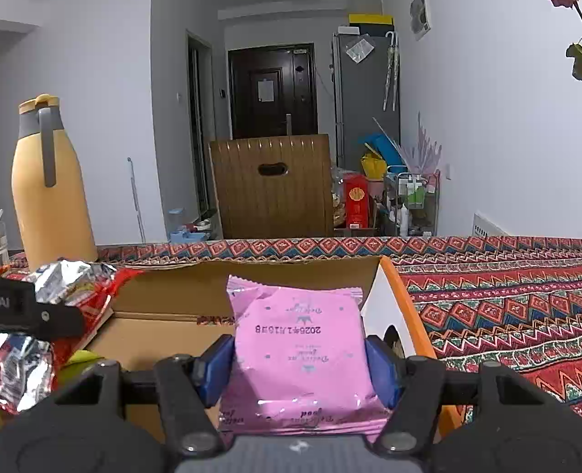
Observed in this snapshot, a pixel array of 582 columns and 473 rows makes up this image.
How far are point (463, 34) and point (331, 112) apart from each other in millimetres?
3339

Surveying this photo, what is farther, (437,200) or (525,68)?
(437,200)

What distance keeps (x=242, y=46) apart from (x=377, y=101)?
8.368 ft

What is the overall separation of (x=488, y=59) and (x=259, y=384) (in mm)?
1448

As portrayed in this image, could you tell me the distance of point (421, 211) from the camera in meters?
1.879

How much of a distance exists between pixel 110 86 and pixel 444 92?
250.9cm

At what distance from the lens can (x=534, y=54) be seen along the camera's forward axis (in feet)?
2.444

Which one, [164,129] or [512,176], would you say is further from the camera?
[164,129]

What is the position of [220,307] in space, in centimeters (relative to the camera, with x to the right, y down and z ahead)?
(-7.3, 7.2, 34.1)

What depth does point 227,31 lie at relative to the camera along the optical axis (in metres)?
4.134

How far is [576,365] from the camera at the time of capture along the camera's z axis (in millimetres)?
215

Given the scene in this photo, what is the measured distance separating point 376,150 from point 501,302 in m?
2.375

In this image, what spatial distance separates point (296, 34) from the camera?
4.112 m

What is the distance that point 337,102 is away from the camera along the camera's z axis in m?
2.770

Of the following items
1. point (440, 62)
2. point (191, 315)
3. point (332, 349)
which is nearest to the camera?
point (332, 349)

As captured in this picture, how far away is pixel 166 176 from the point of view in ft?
9.054

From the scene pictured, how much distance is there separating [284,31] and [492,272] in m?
4.701

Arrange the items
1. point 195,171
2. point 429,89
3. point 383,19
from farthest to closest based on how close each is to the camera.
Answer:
1. point 195,171
2. point 383,19
3. point 429,89

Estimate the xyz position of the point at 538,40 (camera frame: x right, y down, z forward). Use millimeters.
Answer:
(742, -620, 704)

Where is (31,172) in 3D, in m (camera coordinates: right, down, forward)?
(-0.413, -0.110, 0.420)

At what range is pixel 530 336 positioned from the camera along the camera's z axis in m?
0.270

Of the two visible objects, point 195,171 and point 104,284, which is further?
point 195,171

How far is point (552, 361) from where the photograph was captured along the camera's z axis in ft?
0.748
